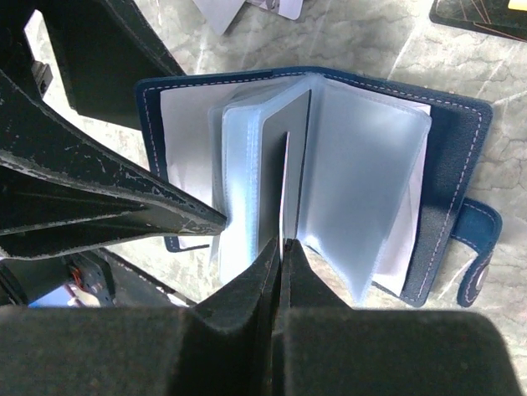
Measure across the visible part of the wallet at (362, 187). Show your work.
Real span ~ 14.5 cm
Opposite edges: (148, 157), (483, 204)
Span in pixels = sqrt((483 - 148)**2 + (204 - 157)**2) = 338 px
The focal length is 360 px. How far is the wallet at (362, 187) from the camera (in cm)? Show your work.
Distance = focal length * real span / span in pixels = 360 * 14.5 / 338 = 15.4 cm
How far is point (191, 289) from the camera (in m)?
0.332
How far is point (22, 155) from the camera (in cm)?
8.7
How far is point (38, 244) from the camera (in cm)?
13.2
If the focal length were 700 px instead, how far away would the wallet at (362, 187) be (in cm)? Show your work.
Distance = focal length * real span / span in pixels = 700 * 14.5 / 338 = 30.0 cm
